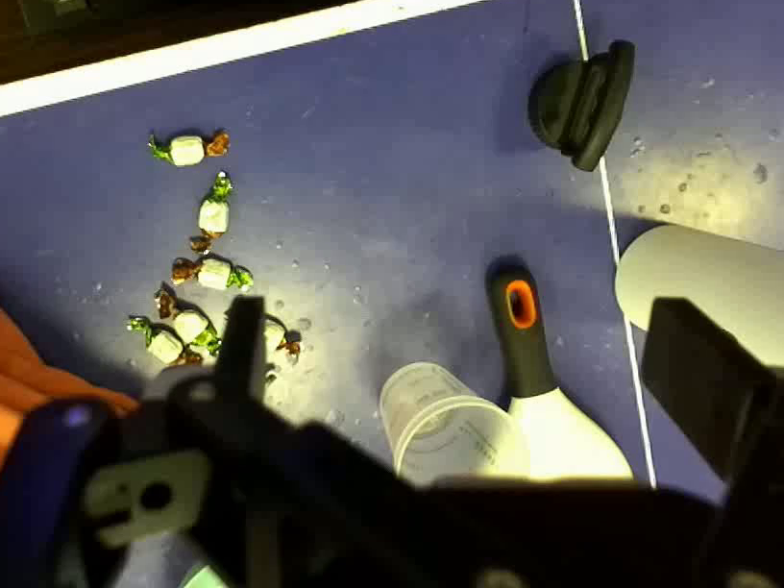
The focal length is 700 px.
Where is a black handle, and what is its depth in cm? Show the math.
Location: (525, 348)
Edge pixels: (503, 260), (534, 396)
Size in pixels = √((534 − 503)² + (396 − 260)²) = 139 px
Real size ≈ 11.1 cm
Depth = focal length × real size ÷ size in pixels = 700 × 11.1 ÷ 139 = 55.9 cm
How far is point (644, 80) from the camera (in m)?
0.558
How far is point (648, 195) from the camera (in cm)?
57.8
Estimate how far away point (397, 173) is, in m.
0.537
